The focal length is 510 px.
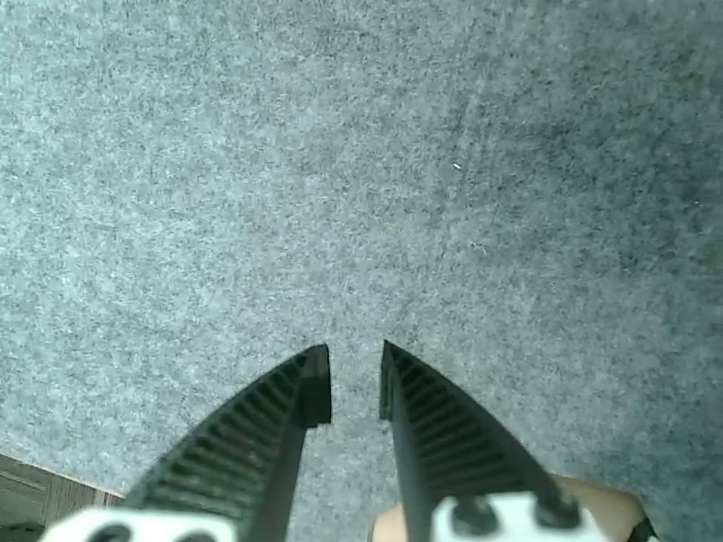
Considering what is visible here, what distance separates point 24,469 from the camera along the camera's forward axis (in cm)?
108.8

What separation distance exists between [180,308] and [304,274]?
68mm

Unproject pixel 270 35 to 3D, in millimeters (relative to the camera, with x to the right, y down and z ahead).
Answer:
(-40, -107, 231)

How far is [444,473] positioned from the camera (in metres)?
0.089

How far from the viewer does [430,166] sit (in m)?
0.230

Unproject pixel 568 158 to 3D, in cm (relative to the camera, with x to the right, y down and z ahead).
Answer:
(9.1, -4.9, 22.1)

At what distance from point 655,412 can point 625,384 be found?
1.9 centimetres

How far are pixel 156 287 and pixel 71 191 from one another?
6.4 cm

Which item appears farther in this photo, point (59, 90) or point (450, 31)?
point (59, 90)

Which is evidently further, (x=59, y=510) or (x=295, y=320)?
(x=59, y=510)

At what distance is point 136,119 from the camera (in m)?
0.247

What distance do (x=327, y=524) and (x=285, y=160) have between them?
188mm

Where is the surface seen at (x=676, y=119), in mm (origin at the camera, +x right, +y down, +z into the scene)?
(132, -64, 213)

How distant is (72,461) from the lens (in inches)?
11.16

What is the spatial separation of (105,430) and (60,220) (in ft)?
0.377

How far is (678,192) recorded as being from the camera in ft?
0.714

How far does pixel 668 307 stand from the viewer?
0.741ft

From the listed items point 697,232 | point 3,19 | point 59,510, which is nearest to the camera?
point 697,232

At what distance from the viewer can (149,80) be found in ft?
0.797

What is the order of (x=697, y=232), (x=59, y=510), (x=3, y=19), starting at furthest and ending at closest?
1. (x=59, y=510)
2. (x=3, y=19)
3. (x=697, y=232)

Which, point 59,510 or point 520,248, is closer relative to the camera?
point 520,248

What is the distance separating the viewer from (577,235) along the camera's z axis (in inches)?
8.88

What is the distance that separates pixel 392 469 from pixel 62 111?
24.2 cm
